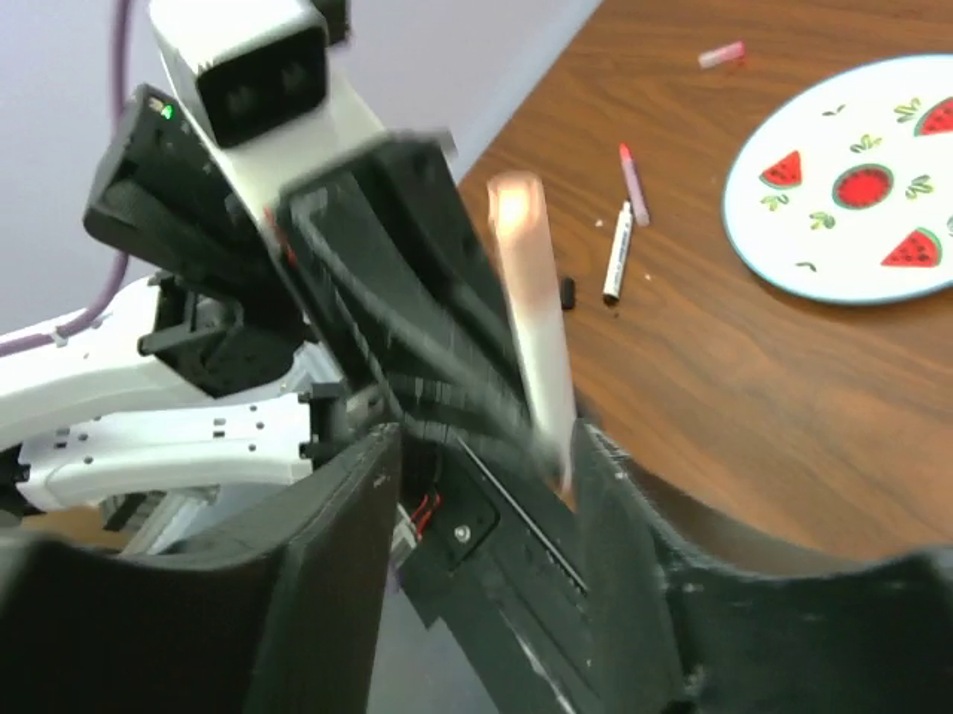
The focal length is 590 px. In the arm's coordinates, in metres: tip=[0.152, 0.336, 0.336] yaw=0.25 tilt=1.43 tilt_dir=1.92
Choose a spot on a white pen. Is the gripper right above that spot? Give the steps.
White pen: at (623, 229)
Going straight down, the gripper lands at: (764, 593)
Error right in the picture ≈ -0.048 m
Error up in the picture ≈ 0.319 m
Picture right, in the arm's axes = (cos(yaw), sin(yaw)) = (cos(0.25), sin(0.25)) = (0.969, 0.247)
Picture up, in the arm's axes = (-sin(yaw), cos(yaw)) = (-0.247, 0.969)
Move = error right × picture right + error up × picture up = -0.048 × (0.969, 0.247) + 0.319 × (-0.247, 0.969) = (-0.125, 0.297) m
Target = tip + move = (0.152, 0.336) + (-0.125, 0.297) = (0.027, 0.633) m
Distance to move = √((-0.125)² + 0.297²) = 0.322 m
Lined up (within 0.02 m)? 0.322 ≥ 0.02, so no
